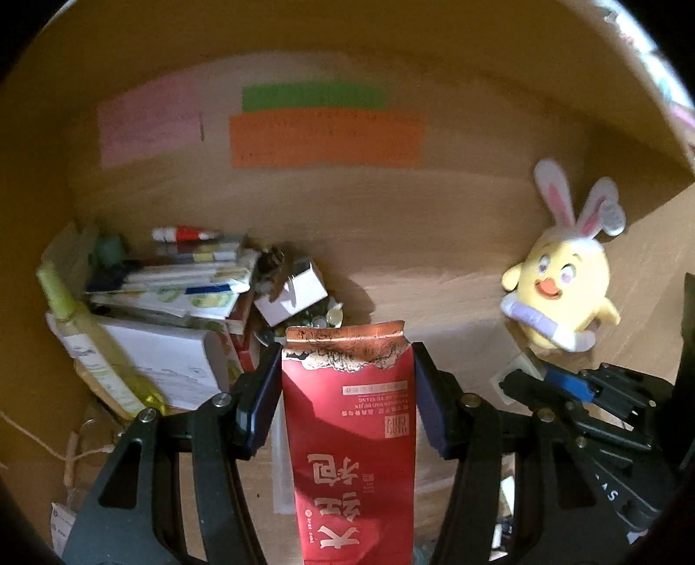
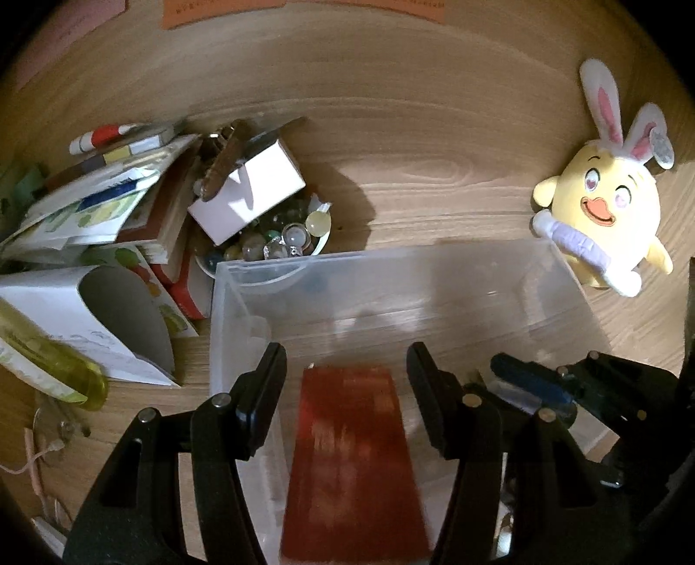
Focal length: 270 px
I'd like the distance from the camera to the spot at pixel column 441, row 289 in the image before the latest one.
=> ~15.7 inches
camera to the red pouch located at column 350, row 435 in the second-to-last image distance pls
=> ~3.7 inches
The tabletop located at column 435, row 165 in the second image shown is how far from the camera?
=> ~9.5 inches
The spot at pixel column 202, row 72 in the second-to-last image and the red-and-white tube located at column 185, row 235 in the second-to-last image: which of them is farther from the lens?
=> the red-and-white tube located at column 185, row 235 in the second-to-last image
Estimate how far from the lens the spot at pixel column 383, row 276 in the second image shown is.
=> ~6.8 inches
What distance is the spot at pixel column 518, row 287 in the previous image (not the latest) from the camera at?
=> ~14.3 inches
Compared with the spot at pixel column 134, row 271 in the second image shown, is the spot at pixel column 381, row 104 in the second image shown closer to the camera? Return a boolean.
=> false
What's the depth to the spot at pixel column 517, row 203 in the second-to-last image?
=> ~12.7 inches
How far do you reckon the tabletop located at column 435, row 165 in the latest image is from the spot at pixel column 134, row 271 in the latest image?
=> ~10.6 inches
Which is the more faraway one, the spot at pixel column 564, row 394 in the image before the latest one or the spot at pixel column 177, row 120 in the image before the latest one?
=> the spot at pixel column 177, row 120 in the image before the latest one
